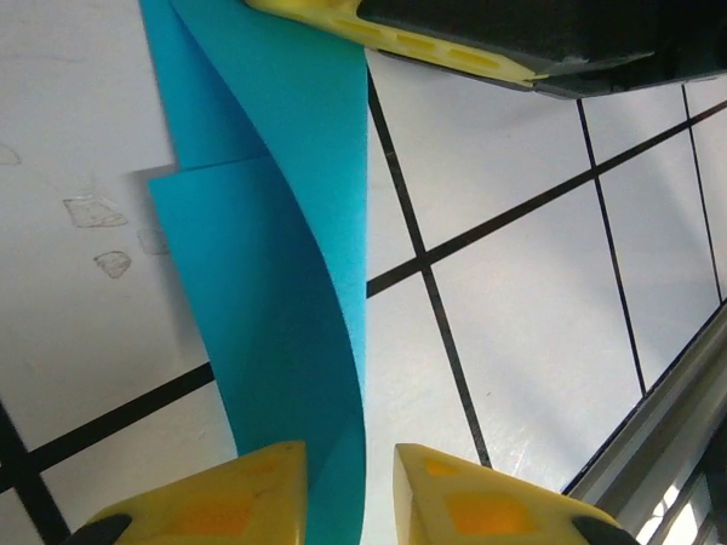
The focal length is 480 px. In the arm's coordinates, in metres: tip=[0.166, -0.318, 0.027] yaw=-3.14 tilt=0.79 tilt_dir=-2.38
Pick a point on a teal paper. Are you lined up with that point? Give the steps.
Teal paper: at (264, 229)
Where the gripper would land if lowered straight down: (310, 451)
Gap right in the image ≈ -0.012 m
Gap up in the image ≈ 0.048 m
Image right, in the arm's axes = (cos(yaw), sin(yaw)) = (cos(-3.14), sin(-3.14)) = (-1.000, -0.002)
Image up, in the arm's axes = (-sin(yaw), cos(yaw)) = (0.002, -1.000)
Move = gap right × image right + gap up × image up = -0.012 × (-1.000, -0.002) + 0.048 × (0.002, -1.000) = (0.012, -0.048) m
Target = tip + move = (0.166, -0.318) + (0.012, -0.048) = (0.178, -0.366) m
Distance to move = √(0.012² + (-0.048)²) = 0.049 m
Lined up (within 0.02 m)? 0.049 ≥ 0.02, so no
